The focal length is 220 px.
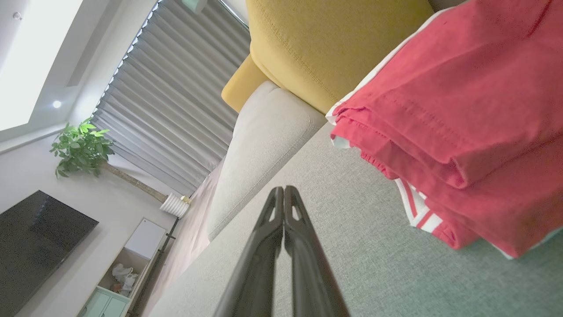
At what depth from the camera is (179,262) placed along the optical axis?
2087 millimetres

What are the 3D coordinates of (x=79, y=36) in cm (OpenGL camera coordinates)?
(-244.5, 168.0, -247.2)

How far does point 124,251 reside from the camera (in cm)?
232.1

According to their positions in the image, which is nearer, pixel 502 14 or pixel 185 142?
pixel 502 14

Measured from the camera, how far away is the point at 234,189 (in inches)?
27.92

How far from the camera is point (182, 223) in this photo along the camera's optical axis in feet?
10.191

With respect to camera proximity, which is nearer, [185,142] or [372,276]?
[372,276]

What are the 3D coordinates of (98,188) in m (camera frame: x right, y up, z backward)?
(-2.534, -0.168, -2.934)

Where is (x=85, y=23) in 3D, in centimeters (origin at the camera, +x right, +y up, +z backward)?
(-232.7, 181.1, -242.1)

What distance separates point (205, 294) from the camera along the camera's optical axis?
0.352m

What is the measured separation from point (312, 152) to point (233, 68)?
352.8cm

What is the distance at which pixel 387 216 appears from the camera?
18.3 cm

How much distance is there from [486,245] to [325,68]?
45.4 cm

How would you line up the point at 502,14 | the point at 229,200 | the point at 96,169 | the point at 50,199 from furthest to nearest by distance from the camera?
the point at 96,169, the point at 50,199, the point at 229,200, the point at 502,14

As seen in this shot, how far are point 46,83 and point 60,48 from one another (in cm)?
50.6

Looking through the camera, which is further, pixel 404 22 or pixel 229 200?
pixel 229 200

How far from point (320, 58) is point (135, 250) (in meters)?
2.755

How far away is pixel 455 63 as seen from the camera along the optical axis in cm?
12.6

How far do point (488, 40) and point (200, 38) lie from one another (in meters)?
3.850

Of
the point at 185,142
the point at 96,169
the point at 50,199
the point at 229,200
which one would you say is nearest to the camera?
the point at 229,200

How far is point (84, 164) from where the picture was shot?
284.5cm

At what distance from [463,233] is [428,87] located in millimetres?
89

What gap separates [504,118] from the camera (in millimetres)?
103
